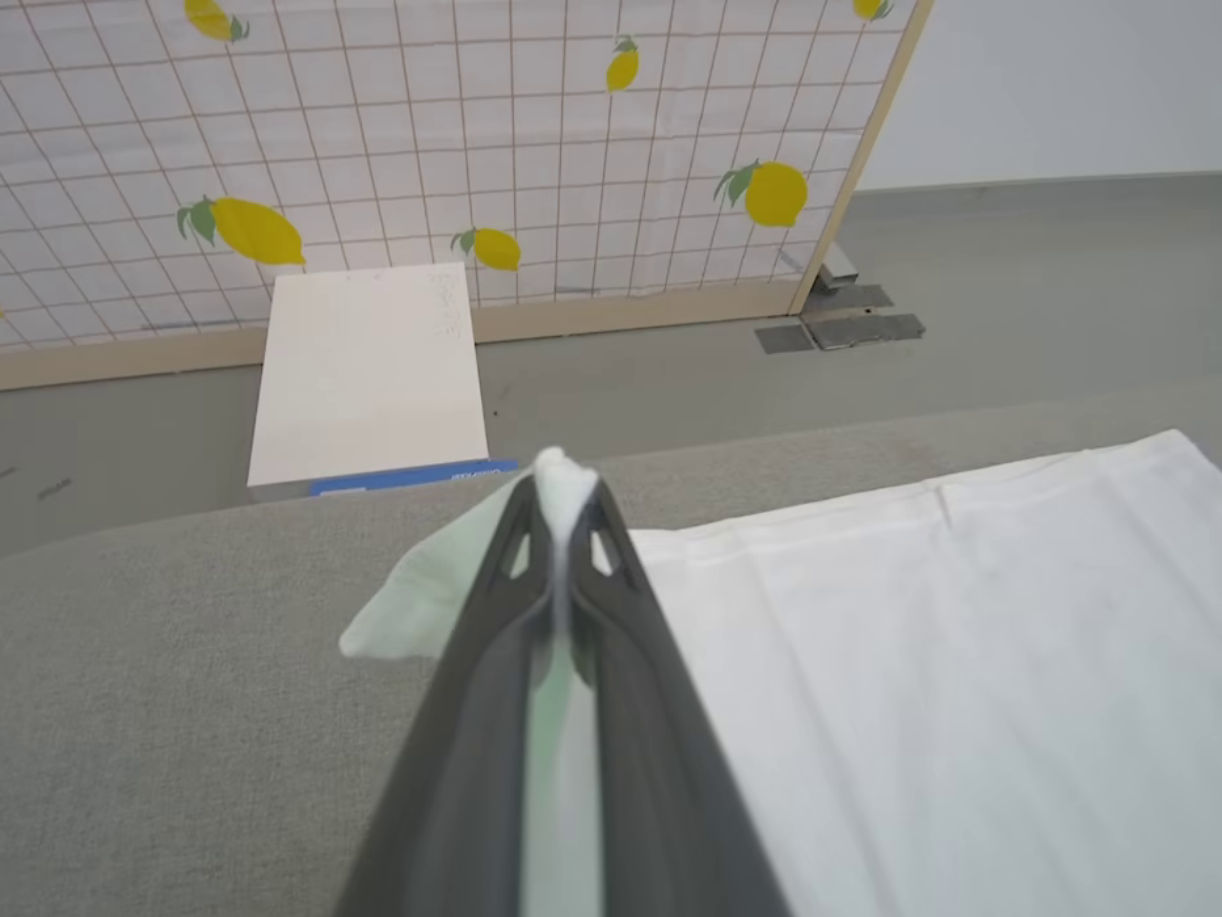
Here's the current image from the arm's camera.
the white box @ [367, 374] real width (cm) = 22
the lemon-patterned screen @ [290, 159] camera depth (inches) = 25
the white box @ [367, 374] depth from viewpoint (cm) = 67
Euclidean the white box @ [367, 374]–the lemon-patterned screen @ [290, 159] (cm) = 23
